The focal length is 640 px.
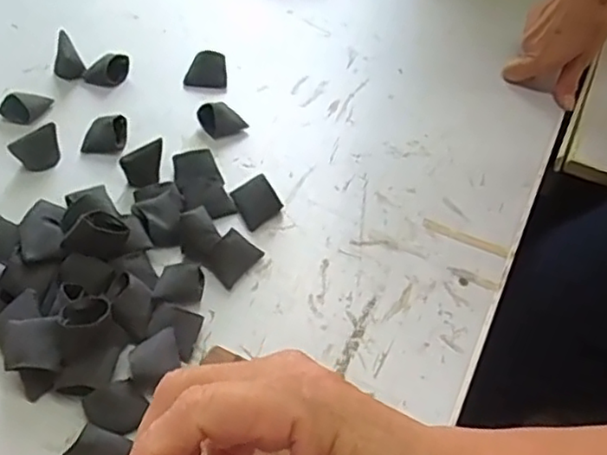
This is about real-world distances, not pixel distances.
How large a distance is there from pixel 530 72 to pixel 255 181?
318 millimetres

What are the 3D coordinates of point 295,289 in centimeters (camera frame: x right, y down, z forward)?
(-0.6, 5.1, 52.2)

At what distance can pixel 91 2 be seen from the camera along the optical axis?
741mm

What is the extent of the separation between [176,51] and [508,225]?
39.5 centimetres

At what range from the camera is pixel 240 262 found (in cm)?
52.8

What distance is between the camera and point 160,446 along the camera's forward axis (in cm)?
19.9

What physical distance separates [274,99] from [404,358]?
30.5cm

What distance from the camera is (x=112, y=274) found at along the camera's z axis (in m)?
0.48

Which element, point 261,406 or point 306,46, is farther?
point 306,46

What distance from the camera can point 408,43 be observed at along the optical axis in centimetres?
72.4

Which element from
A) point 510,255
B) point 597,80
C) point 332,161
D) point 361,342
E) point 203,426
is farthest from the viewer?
point 597,80

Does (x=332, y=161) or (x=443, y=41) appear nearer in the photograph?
(x=332, y=161)

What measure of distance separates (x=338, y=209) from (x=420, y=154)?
0.11 metres

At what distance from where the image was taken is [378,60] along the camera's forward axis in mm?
706

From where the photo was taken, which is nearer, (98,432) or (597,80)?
(98,432)

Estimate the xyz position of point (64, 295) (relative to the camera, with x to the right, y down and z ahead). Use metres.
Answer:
(-0.170, 0.048, 0.450)

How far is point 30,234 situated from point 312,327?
0.745 feet

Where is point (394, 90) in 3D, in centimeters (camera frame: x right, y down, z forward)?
(9.5, -14.3, 68.1)

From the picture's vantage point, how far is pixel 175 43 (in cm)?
71.5

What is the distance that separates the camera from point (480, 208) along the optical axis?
1.934ft

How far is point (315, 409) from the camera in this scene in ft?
0.66

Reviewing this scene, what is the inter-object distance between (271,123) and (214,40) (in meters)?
0.15

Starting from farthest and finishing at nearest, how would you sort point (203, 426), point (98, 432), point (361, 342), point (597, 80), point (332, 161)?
point (597, 80) > point (332, 161) > point (361, 342) > point (98, 432) > point (203, 426)
